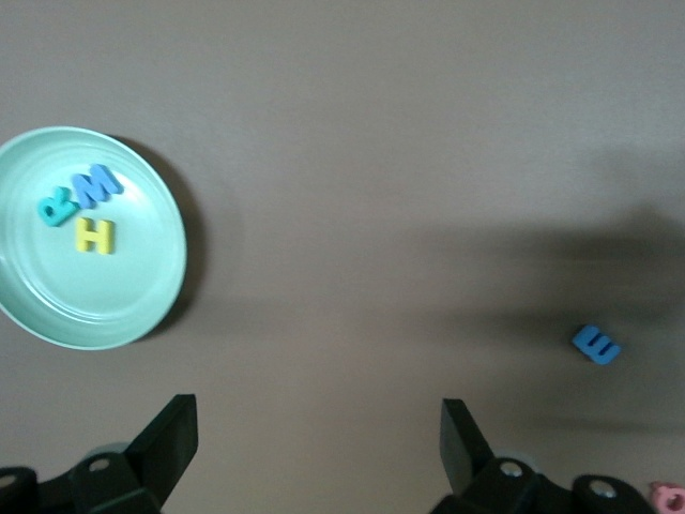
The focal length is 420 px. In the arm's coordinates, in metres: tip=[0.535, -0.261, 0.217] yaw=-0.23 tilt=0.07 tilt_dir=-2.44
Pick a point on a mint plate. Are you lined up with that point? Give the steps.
Mint plate: at (150, 289)
Spot straight below the gripper: (345, 292)
Error right in the picture ≈ -0.183 m
Error up in the picture ≈ 0.006 m
Picture right, in the arm's axes = (cos(yaw), sin(yaw)) = (cos(-0.23), sin(-0.23)) = (0.974, -0.228)
Picture up, in the arm's axes = (-sin(yaw), cos(yaw)) = (0.228, 0.974)
Move = error right · picture right + error up · picture up = -0.183 · (0.974, -0.228) + 0.006 · (0.228, 0.974) = (-0.177, 0.048) m
Goal = tip + move = (0.535, -0.261) + (-0.177, 0.048) = (0.358, -0.213) m
Distance to move = √((-0.177)² + 0.048²) = 0.183 m
Lined up (within 0.02 m)? 0.183 ≥ 0.02, so no
